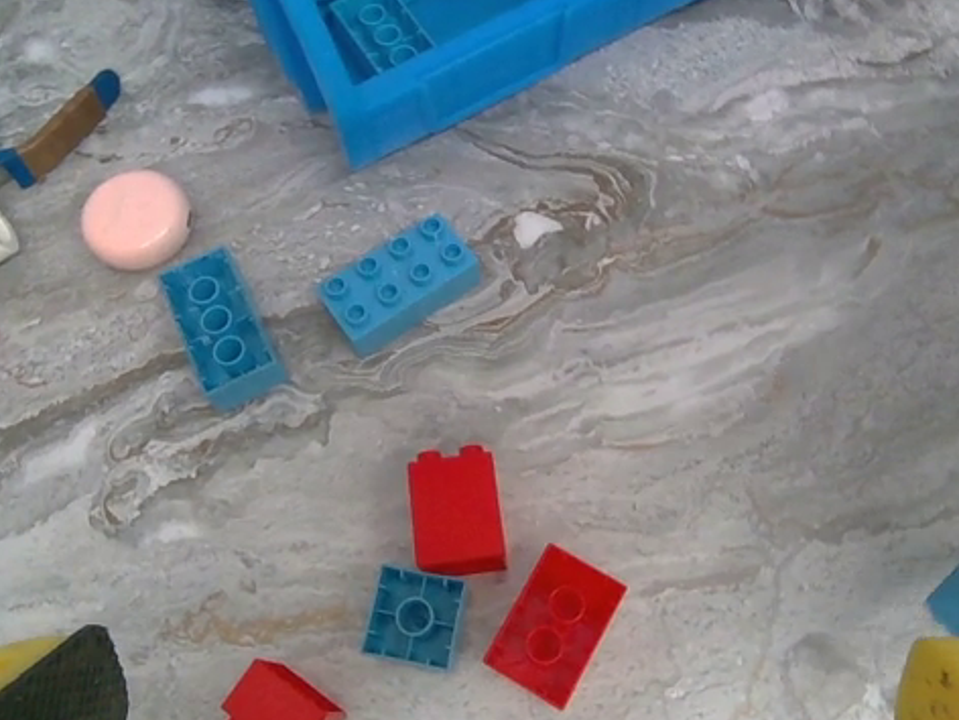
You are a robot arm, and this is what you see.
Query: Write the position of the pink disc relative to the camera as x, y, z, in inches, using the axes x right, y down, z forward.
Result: (-6.2, -3.0, 14.1)
